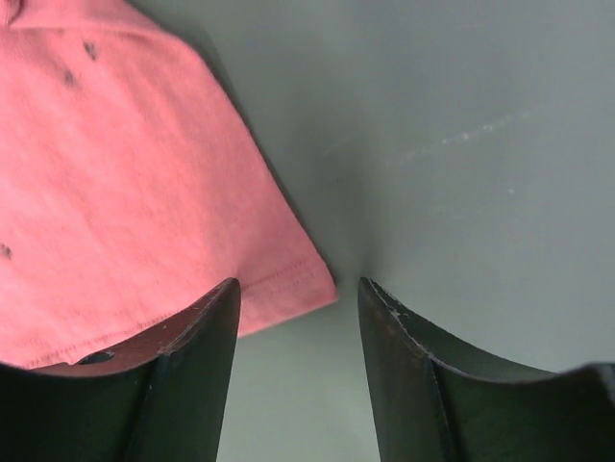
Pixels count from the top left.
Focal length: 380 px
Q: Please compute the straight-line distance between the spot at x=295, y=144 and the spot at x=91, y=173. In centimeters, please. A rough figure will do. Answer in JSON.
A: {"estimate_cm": 8}
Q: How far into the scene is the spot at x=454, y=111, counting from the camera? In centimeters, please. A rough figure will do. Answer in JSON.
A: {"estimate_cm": 13}
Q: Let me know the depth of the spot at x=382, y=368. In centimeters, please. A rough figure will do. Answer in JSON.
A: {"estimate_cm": 11}
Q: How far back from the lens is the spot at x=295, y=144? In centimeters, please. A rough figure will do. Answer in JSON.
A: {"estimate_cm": 14}
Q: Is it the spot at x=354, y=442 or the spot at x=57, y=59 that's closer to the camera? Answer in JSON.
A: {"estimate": "spot at x=57, y=59"}
